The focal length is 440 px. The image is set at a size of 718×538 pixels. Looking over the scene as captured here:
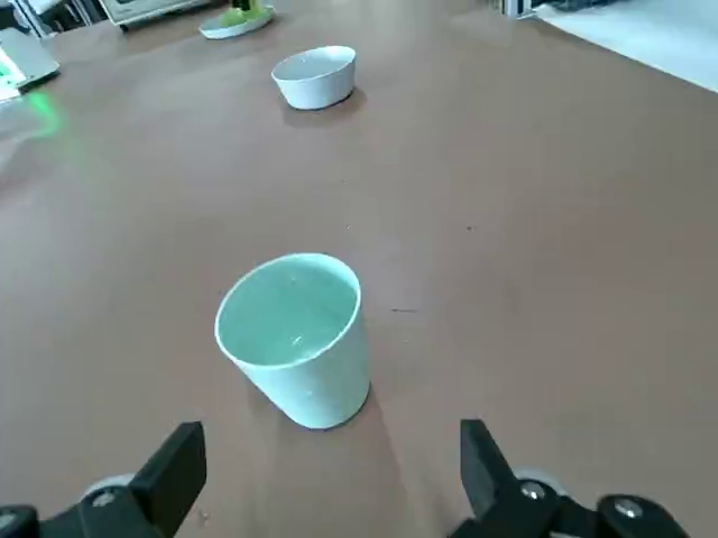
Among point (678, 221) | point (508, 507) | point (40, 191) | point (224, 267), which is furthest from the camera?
point (40, 191)

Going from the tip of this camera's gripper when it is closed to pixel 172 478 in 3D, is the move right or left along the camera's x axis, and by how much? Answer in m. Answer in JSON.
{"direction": "left", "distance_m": 0.043}

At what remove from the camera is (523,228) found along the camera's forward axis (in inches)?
13.81

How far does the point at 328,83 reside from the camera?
562 mm

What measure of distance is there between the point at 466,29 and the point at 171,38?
2.549ft

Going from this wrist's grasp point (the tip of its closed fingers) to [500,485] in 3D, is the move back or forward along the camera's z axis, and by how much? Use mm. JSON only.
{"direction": "back", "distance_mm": 54}

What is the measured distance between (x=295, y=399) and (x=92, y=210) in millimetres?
432

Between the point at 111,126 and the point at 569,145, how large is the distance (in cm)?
69.0

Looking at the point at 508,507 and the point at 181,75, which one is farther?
the point at 181,75

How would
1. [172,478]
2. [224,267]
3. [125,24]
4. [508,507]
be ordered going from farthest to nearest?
[125,24]
[224,267]
[172,478]
[508,507]

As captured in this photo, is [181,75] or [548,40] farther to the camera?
[181,75]

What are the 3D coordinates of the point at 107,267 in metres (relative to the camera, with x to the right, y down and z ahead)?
(-0.248, -0.003, 0.423)

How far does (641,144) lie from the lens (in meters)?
0.400

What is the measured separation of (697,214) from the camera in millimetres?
324

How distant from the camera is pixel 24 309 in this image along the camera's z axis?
1.312 feet

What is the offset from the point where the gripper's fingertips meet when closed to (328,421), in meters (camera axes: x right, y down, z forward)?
(-0.010, 0.033, 0.095)

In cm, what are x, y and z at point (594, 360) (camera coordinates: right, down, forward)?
(13.9, 5.3, 25.7)

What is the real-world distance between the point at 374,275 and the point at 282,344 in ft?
0.327

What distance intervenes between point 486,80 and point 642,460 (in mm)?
490

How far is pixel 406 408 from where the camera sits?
0.848ft

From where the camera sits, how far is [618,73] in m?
0.506

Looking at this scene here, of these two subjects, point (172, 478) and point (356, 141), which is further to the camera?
point (356, 141)

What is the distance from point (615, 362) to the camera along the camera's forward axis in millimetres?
253

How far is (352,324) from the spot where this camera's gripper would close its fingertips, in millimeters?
62

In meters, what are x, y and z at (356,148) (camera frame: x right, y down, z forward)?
(-0.005, -0.140, 0.497)

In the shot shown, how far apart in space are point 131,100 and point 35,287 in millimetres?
504

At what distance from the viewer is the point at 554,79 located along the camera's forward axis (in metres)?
0.528
